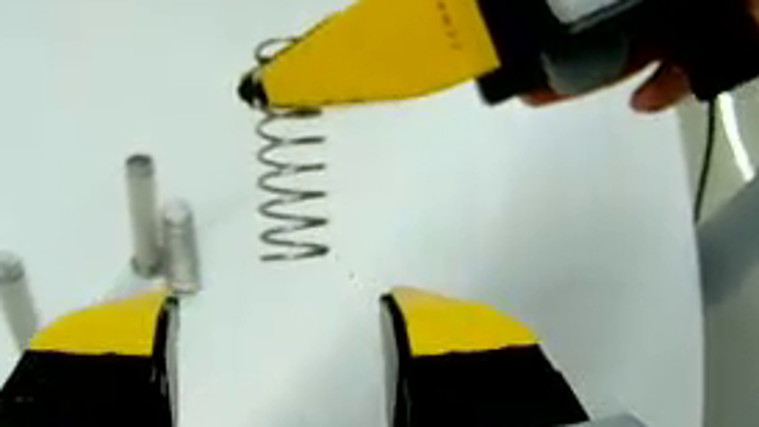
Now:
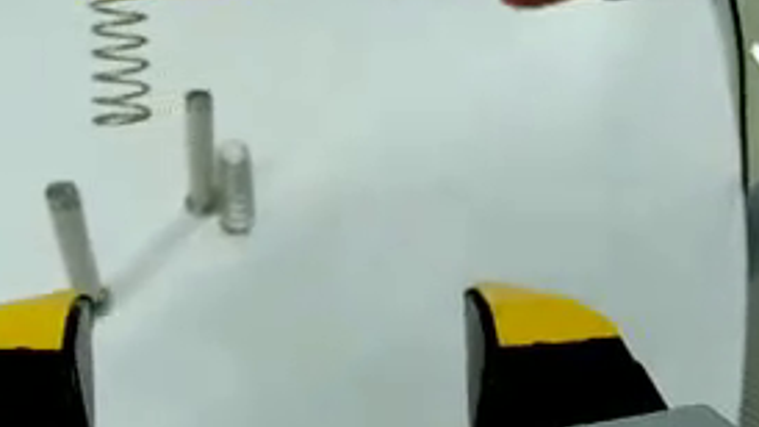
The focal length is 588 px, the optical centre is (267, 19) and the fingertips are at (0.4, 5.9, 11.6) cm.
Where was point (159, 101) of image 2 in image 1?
[101, 160]
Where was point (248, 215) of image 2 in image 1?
[194, 275]
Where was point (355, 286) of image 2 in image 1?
[304, 342]
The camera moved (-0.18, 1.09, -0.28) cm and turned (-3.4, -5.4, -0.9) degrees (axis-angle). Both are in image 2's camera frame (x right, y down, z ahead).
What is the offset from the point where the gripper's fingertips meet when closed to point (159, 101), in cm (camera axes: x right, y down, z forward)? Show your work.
In image 1: (101, 160)
Lens distortion: too large to triangulate
Depth ≈ 33.8 cm
Right of the camera ≈ -6.4 cm
Down from the camera ≈ 4.8 cm
Offset = (right, down, depth) - fingertips = (-6.4, 4.8, 33.8) - (0.4, 5.9, 11.6) = (-6.8, -1.1, 22.2) cm
If I closed now, would that point be between the fingertips? no
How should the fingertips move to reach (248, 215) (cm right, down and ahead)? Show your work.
In image 1: (194, 275)
Lens distortion: too large to triangulate
Depth ≈ 24.7 cm
Right of the camera ≈ -0.9 cm
Down from the camera ≈ 8.6 cm
Offset = (right, down, depth) - fingertips = (-0.9, 8.6, 24.7) - (0.4, 5.9, 11.6) = (-1.3, 2.7, 13.1) cm
If I closed now, would that point be between the fingertips? no
